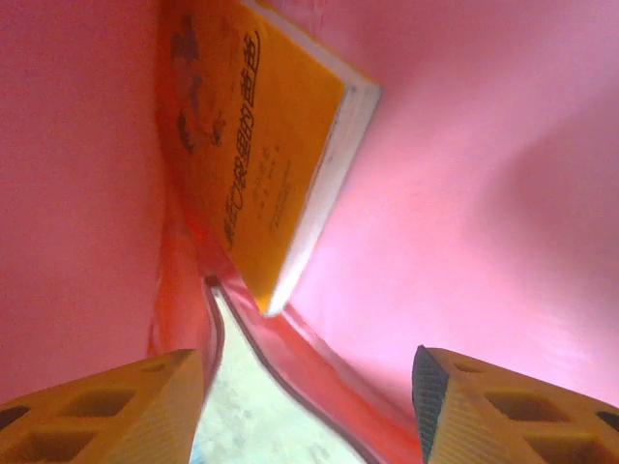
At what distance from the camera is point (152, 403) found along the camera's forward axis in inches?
2.64

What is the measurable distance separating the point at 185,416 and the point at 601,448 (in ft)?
0.252

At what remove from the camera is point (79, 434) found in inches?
2.30

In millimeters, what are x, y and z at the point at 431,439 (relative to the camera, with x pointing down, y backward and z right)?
(47, -84, 27)

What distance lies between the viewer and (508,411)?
74 mm

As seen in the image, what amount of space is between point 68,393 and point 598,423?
91mm

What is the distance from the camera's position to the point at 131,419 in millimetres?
61

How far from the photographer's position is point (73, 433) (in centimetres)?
5.9

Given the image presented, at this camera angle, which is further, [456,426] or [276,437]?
[276,437]

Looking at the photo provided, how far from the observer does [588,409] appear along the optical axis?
0.064 metres

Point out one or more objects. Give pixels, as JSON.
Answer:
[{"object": "yellow book", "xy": [262, 156]}]

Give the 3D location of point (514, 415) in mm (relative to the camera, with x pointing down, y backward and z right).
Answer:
(36, -74, 40)

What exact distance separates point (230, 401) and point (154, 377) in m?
0.419

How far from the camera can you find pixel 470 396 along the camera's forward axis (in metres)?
0.068

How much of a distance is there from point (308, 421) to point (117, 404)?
0.872 ft

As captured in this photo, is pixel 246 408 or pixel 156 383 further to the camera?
pixel 246 408

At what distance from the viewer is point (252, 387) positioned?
386 mm

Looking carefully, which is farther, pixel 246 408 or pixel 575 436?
pixel 246 408
